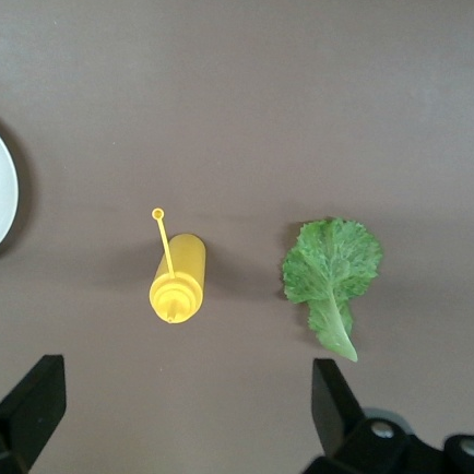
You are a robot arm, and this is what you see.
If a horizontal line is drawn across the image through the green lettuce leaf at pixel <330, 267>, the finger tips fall below it.
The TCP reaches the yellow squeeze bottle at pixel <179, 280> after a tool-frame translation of 23 mm to the left, 23 mm down and 208 mm forward.
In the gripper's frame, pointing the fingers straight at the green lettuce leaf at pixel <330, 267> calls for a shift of 144 mm to the right and 42 mm down.
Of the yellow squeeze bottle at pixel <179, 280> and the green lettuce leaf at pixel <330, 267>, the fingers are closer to the yellow squeeze bottle.
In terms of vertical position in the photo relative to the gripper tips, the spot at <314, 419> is further down.
